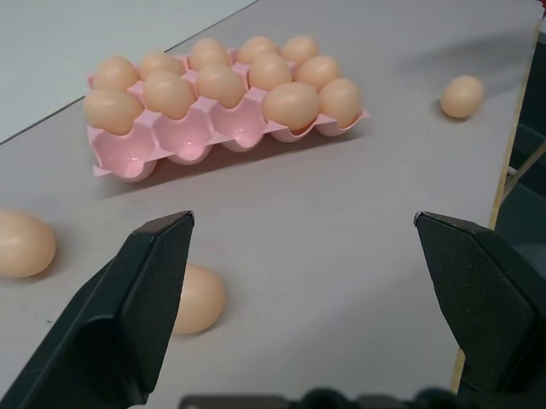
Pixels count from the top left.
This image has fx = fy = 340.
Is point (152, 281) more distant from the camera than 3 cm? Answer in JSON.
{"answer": true}
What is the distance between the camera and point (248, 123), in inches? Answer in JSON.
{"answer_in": 11.0}
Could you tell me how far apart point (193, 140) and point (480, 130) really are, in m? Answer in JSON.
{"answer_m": 0.277}
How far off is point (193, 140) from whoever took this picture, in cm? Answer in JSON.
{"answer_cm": 26.8}
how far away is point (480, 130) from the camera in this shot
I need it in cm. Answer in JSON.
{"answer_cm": 32.9}
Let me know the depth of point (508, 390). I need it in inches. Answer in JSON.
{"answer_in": 2.6}
